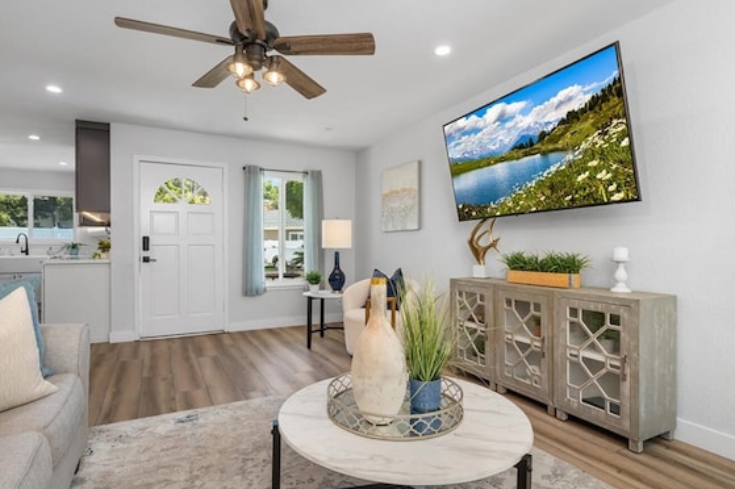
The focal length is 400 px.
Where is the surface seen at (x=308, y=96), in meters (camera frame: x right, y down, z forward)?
(-0.39, -0.97, 2.60)

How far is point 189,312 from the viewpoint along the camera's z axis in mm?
4765

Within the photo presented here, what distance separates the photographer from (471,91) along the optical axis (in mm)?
3613

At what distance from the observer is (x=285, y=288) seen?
5389 millimetres

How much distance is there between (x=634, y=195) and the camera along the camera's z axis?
7.63 ft

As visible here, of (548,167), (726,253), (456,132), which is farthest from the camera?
(456,132)

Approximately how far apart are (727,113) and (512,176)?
3.87 feet

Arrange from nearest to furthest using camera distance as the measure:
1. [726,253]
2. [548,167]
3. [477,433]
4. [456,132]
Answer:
[477,433], [726,253], [548,167], [456,132]

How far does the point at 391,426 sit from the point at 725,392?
6.35 ft

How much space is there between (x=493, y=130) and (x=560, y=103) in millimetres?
576

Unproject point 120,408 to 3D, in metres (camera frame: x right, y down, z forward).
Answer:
(-1.65, 1.09, 2.59)

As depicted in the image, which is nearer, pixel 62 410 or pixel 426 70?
pixel 62 410

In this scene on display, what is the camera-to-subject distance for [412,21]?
247 cm

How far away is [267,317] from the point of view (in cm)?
523

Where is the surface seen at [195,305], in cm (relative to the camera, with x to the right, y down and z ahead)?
(-212, 75, 480)

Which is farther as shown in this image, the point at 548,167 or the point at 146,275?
the point at 146,275

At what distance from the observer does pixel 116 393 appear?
2843 millimetres

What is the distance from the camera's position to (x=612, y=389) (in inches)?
91.0

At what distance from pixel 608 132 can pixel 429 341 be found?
5.79 ft

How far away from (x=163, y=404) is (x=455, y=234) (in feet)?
9.44

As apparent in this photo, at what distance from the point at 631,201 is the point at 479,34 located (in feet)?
4.59

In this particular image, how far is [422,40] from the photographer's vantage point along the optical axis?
8.84 feet
